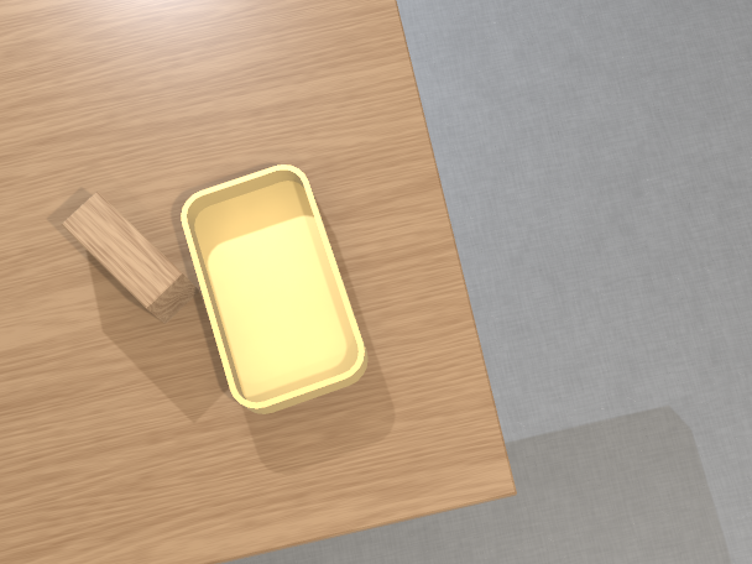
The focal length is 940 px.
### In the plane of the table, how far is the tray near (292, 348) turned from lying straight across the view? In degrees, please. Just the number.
72

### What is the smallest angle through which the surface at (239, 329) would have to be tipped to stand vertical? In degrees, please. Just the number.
90

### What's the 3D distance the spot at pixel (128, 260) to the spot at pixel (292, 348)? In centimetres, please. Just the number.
17.8

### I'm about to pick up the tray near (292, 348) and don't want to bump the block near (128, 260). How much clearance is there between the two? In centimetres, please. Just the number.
0.7

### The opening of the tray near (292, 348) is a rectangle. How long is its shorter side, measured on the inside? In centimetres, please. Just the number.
12.1

